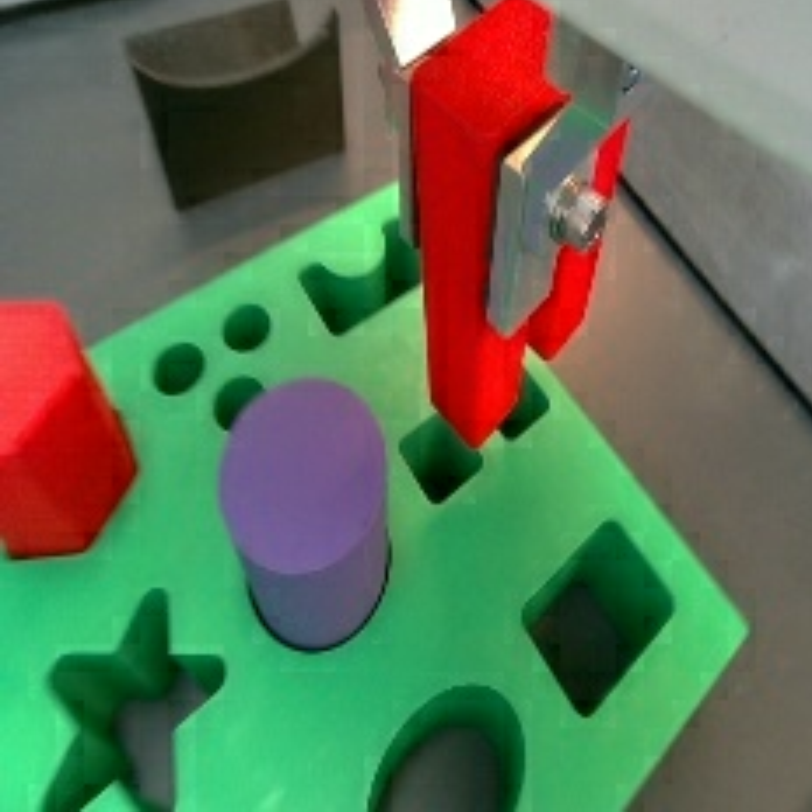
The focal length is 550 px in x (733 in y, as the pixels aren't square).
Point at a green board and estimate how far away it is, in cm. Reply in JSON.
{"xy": [491, 547], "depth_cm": 20.9}
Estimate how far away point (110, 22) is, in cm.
45.0
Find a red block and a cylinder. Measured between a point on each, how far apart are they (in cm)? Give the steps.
Red block: pixel (68, 463), depth ≈ 17.9 cm
Cylinder: pixel (302, 470), depth ≈ 16.3 cm
Offset in the image plane ≈ 8.2 cm
Depth offset = 17.9 − 16.3 = 1.6 cm
Distance = √(offset in the image plane² + depth offset²) = √(8.2² + 1.6²) = 8.4 cm
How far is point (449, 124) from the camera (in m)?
0.119
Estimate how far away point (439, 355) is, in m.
0.173
